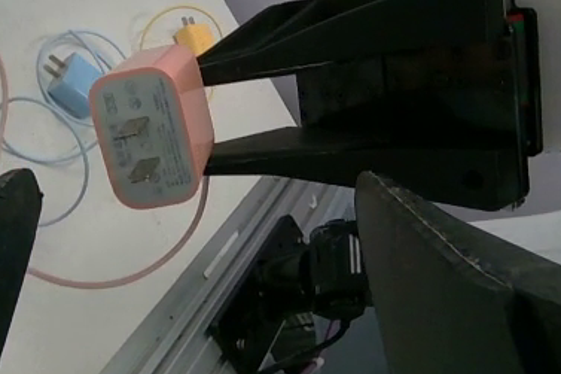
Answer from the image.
<question>gripper axis vs the pink charger plug: inside 3 cm?
A) Yes B) No</question>
<answer>A</answer>
<question>In the direction the fingers point, how far is the pink charger plug ahead of the jaws?
A) 2.8 cm B) 1.6 cm C) 0.9 cm</question>
<answer>A</answer>
